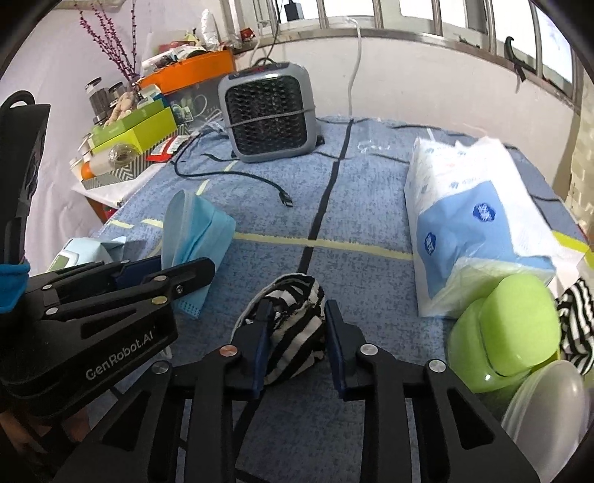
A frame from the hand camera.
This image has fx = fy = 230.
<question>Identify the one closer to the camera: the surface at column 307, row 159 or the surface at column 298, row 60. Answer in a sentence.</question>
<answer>Of the surface at column 298, row 60 and the surface at column 307, row 159, the one nearer the lens is the surface at column 307, row 159.</answer>
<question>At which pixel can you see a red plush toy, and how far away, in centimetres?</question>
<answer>I can't answer that: there isn't a red plush toy in the photo.</answer>
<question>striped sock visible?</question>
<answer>yes</answer>
